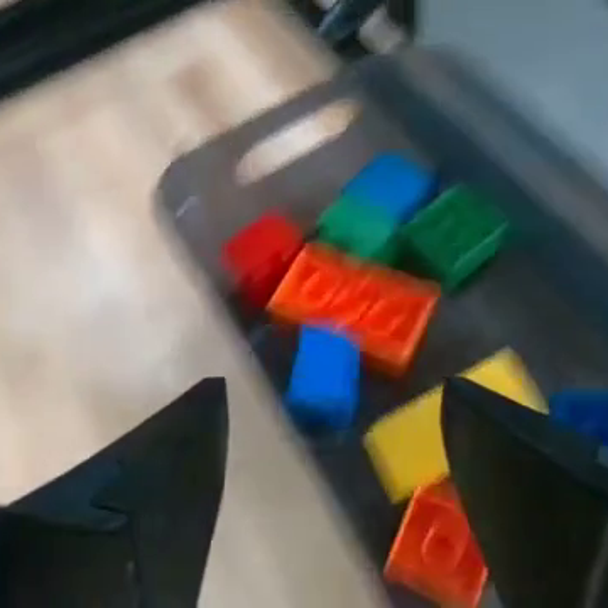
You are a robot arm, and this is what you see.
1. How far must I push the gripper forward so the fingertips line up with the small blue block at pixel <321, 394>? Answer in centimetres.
8.2 centimetres ahead.
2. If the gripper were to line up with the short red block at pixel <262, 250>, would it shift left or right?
I'd say left.
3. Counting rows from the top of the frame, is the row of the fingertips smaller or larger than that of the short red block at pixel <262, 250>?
The row number is larger for the fingertips.
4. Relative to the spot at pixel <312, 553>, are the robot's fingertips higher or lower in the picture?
In the picture, the robot's fingertips appear higher than the spot at pixel <312, 553>.
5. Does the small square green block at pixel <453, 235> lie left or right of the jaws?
right
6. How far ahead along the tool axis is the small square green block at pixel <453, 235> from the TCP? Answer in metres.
Roughly 0.152 metres.
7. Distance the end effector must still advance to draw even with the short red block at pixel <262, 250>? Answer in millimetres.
Roughly 144 millimetres ahead of the tips.
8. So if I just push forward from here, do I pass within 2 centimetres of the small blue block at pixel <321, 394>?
no
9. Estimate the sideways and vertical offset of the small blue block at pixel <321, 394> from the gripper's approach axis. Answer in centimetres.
You'd move 0.1 centimetres right and 4.7 centimetres down.
